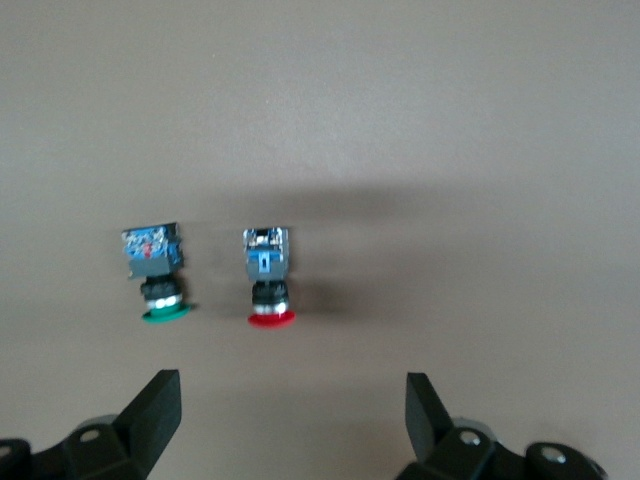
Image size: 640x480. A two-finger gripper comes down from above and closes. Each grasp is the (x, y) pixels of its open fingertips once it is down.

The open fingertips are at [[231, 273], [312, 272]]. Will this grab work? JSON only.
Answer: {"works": true}

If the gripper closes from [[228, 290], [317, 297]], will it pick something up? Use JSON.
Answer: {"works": true}

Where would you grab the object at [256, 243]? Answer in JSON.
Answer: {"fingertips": [[242, 272], [301, 271]]}

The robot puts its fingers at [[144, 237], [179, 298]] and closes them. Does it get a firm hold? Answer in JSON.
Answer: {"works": false, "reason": "too_narrow"}

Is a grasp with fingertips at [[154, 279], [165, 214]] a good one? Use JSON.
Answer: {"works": false, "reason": "finger_hits_object"}

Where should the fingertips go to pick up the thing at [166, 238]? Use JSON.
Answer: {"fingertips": [[122, 275], [202, 260]]}

